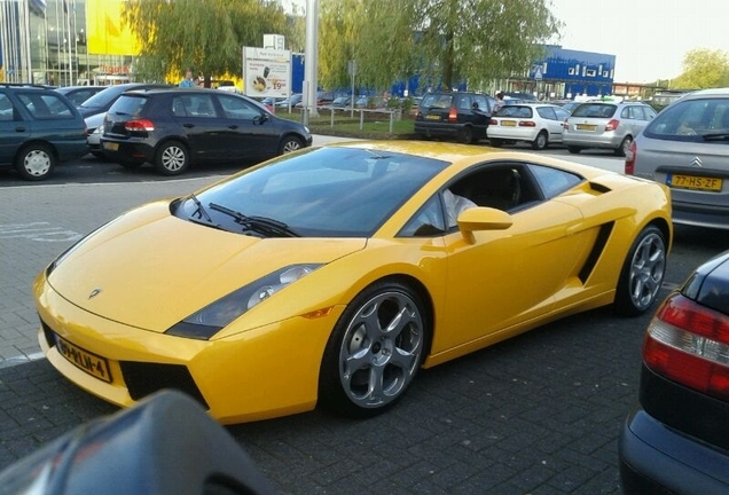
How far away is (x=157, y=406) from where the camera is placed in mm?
1125

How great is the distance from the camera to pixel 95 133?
1477cm

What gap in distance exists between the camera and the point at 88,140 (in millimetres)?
14711

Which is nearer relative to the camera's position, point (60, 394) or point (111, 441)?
point (111, 441)

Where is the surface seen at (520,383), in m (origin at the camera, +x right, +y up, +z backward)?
(0.87, -0.75, -4.22)

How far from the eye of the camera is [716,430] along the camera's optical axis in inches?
88.8

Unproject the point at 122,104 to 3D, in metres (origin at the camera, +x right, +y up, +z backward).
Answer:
(-4.37, 2.57, -13.69)

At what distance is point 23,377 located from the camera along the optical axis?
13.3 feet

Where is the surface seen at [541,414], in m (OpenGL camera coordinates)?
(0.89, -0.84, -3.84)

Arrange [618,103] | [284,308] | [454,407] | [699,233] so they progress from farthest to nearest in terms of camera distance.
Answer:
1. [618,103]
2. [699,233]
3. [454,407]
4. [284,308]

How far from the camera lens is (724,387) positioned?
2271mm

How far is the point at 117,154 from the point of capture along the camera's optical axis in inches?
533

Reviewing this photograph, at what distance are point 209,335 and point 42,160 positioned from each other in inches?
412

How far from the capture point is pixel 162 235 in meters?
3.96

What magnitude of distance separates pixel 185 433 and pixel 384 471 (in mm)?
2264

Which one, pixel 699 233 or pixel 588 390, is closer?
pixel 588 390

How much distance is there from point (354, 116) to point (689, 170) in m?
30.6

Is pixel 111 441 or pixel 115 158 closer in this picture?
pixel 111 441

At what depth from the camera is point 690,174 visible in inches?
296

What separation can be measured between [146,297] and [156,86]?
1298 cm

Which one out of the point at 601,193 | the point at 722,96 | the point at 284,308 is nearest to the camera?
the point at 284,308

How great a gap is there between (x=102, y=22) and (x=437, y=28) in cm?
3180

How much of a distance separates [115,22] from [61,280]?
177 ft
